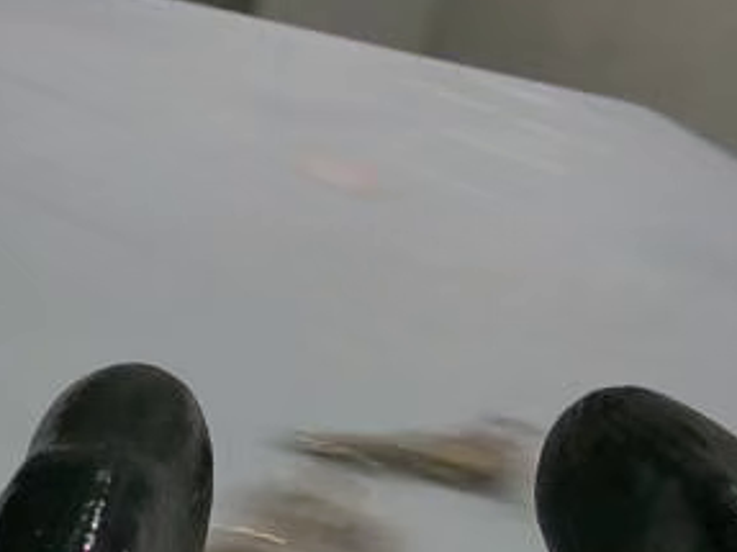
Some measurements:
Operator: Estimate the camera's range to the spot at (466, 342). Answer in a sentence.
Robot: It's 35.5 centimeters away.
Operator: If I drew a straight line from the spot at (29, 1) to the spot at (39, 465), how long would it be? Answer in a sentence.
Robot: That's roughly 69.5 centimeters.
Operator: i need the depth for the spot at (39, 465)
Tell me briefly.
Robot: 7.5 centimeters from the camera.
Operator: camera to the spot at (342, 532) distance pls
Tell me briefly.
Robot: Somewhere near 23.0 centimeters.
Operator: how far apart the spot at (342, 532) and the spot at (514, 83)
Tell me briefly.
Robot: 70.3 centimeters
